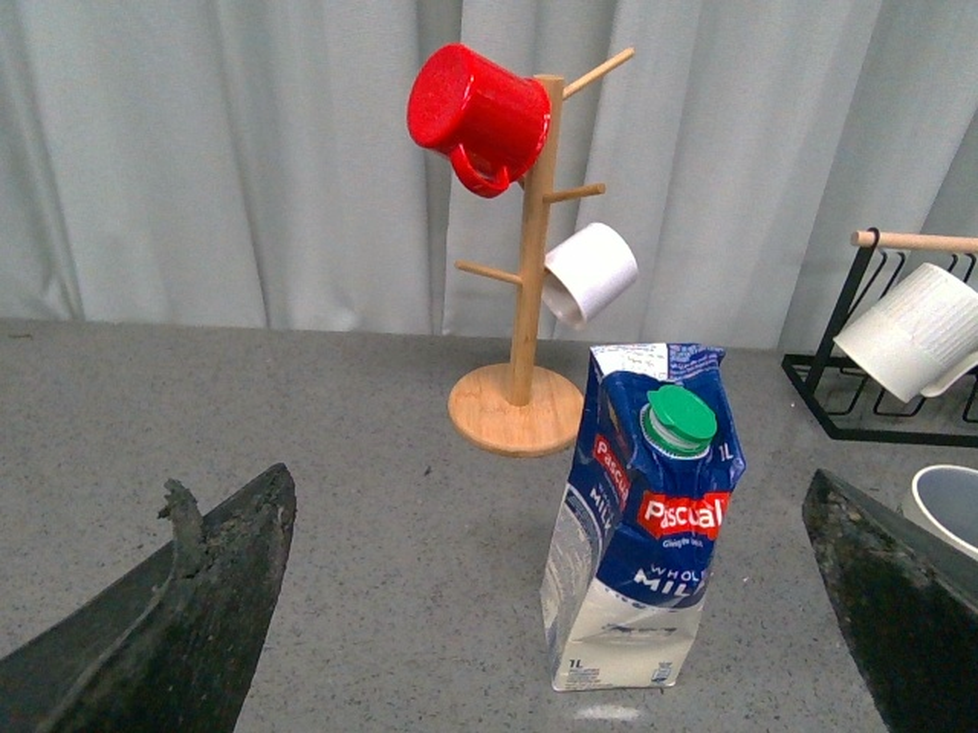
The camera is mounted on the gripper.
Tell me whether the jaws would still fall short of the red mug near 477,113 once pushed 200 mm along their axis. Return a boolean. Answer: true
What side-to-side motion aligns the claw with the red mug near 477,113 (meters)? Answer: Roughly 0.016 m to the left.
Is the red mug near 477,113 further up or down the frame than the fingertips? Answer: In the frame, the red mug near 477,113 appears further up.
